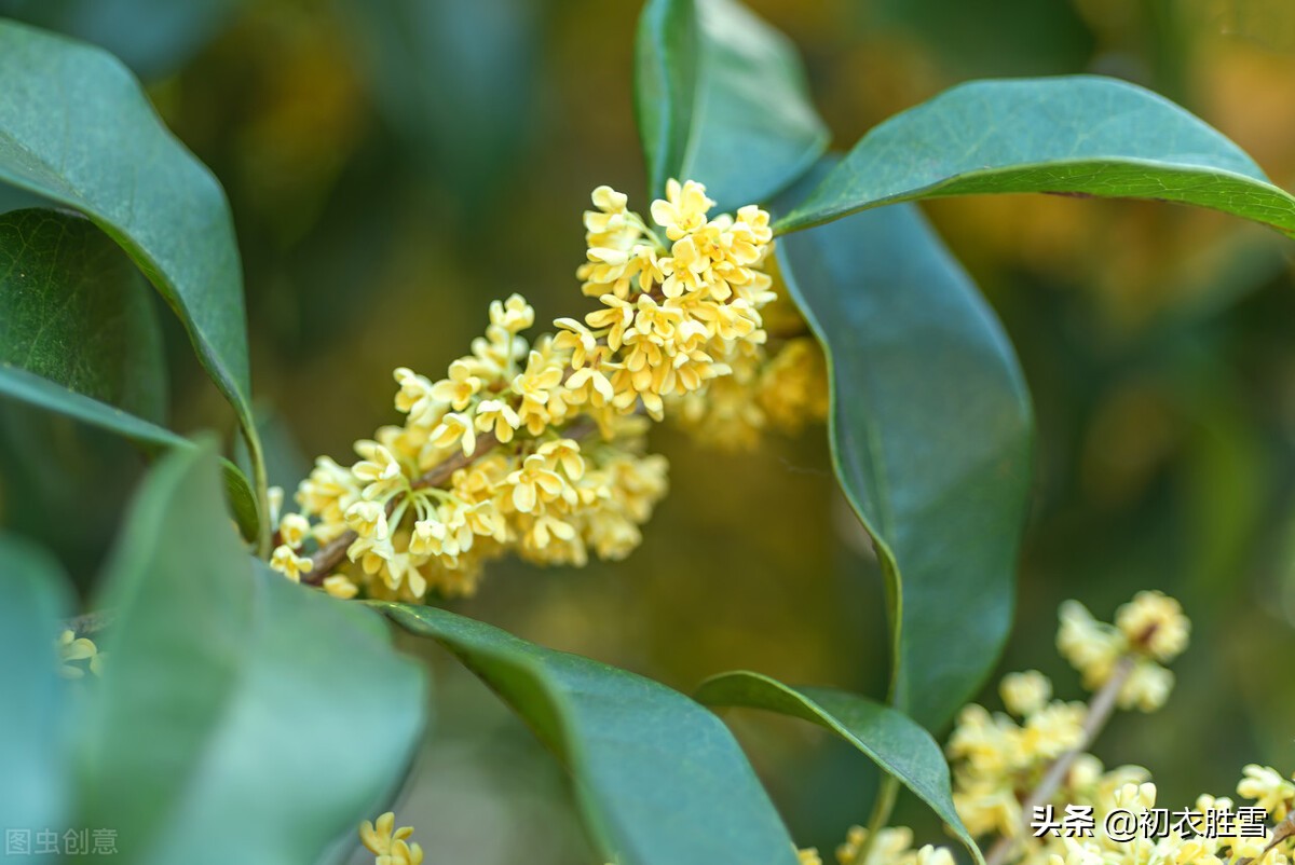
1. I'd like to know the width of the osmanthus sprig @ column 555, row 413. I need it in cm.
I'd put it at 3.7 cm.
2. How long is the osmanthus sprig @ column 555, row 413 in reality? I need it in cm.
I make the osmanthus sprig @ column 555, row 413 about 7.8 cm.
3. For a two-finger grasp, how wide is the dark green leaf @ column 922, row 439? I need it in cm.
It's about 3.1 cm across.
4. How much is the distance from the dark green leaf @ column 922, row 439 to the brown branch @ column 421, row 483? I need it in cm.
I get 8.1 cm.
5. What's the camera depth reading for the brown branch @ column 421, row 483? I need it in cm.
The camera is 25.6 cm from the brown branch @ column 421, row 483.
